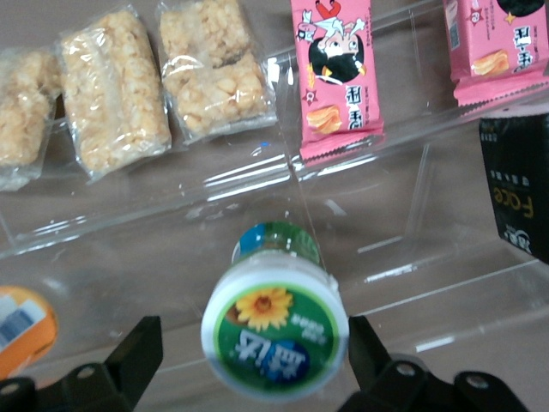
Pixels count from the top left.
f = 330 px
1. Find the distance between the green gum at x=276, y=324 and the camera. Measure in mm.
119 mm
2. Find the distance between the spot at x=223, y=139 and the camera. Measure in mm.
270 mm
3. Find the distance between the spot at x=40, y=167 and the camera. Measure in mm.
240 mm
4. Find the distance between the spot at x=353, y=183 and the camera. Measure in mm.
278 mm
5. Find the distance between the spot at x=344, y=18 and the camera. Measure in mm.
198 mm
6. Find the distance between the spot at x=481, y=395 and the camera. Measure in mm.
84 mm
